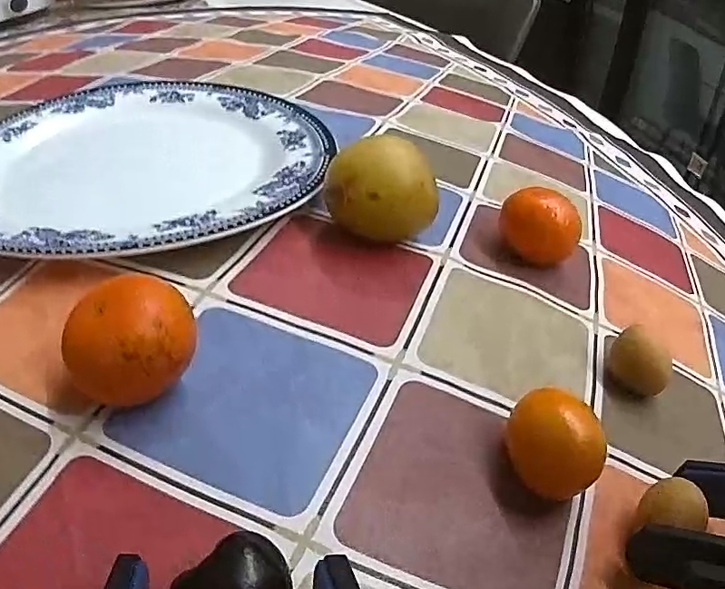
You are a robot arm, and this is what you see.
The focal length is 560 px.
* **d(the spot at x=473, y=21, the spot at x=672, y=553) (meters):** 0.827
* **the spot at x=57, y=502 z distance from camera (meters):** 0.127
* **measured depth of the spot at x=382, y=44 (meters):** 0.611
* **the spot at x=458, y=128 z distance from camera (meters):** 0.406
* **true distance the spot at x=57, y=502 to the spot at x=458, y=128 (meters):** 0.368
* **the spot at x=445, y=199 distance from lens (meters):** 0.303
